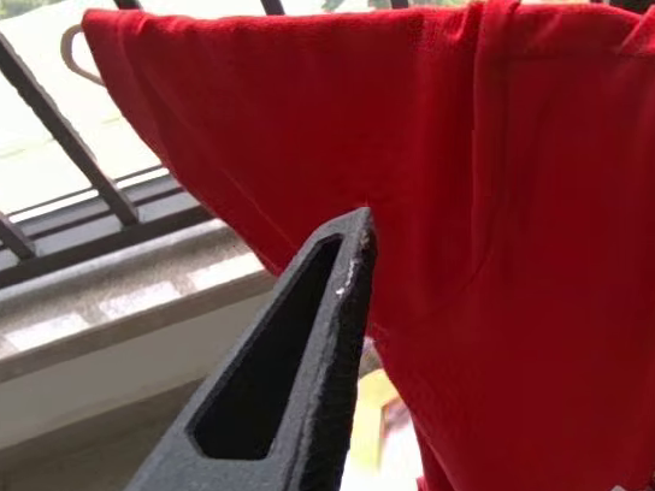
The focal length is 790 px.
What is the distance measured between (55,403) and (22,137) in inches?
15.11

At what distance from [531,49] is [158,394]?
104.4 centimetres

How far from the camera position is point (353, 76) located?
0.242 metres

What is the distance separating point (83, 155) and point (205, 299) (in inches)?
8.66

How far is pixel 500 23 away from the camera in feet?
0.691

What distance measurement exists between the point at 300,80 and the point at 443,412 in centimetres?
17.6

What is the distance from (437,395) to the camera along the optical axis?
13.54 inches

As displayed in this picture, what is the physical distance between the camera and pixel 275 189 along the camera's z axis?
27.7 centimetres

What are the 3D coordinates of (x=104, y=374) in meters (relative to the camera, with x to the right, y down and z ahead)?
(-0.286, 0.173, 1.107)

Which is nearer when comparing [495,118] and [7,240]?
[495,118]

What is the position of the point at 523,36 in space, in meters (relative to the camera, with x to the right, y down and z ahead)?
(0.054, -0.058, 0.211)

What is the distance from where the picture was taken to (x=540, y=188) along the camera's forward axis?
0.240m

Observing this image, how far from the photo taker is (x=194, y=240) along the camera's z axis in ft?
3.478

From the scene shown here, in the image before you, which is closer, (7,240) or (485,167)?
(485,167)

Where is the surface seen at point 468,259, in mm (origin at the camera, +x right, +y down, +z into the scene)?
(50, 5, 272)

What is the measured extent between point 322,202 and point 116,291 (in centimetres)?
81.4

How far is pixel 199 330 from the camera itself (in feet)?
3.523

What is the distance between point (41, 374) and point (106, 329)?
0.123 meters

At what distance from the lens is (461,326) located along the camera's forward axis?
299mm

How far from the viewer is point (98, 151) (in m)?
0.980

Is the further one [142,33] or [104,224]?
[104,224]
